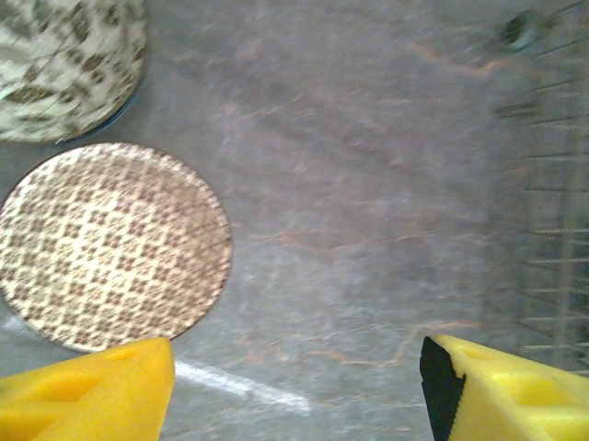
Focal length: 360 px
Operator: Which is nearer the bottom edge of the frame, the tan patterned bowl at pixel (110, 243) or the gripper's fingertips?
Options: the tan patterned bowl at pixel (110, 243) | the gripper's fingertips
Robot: the gripper's fingertips
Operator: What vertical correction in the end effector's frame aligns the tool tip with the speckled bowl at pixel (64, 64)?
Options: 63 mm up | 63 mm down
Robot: 63 mm up
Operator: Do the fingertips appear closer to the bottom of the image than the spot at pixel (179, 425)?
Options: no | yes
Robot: no
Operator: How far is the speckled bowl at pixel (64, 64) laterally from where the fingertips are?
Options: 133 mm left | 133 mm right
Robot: 133 mm left
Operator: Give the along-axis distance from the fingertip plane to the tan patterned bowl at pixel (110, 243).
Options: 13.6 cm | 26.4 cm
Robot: 13.6 cm
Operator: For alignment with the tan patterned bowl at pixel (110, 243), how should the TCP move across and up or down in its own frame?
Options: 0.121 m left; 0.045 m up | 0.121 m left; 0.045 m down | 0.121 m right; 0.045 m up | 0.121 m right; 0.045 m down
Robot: 0.121 m left; 0.045 m down
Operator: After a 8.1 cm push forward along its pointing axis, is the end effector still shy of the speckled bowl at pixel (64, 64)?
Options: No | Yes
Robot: Yes
